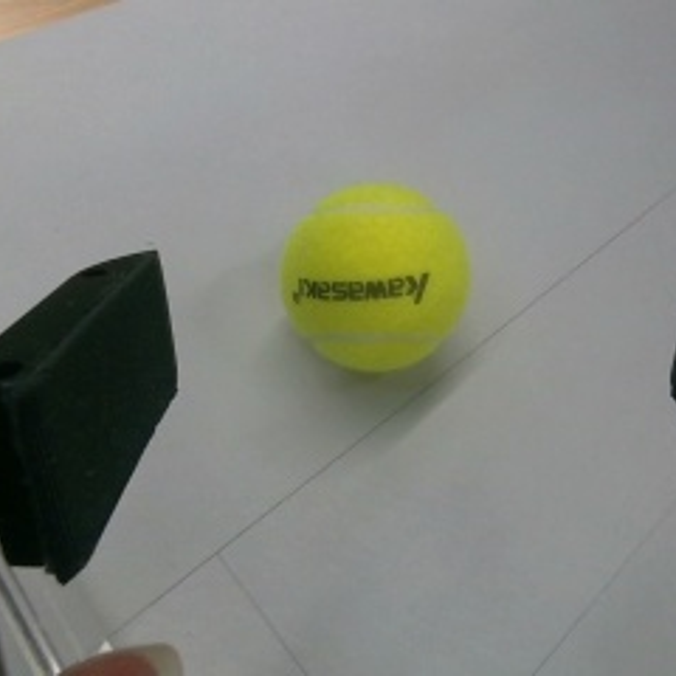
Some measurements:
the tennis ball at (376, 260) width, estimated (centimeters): 6
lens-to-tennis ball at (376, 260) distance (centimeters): 19
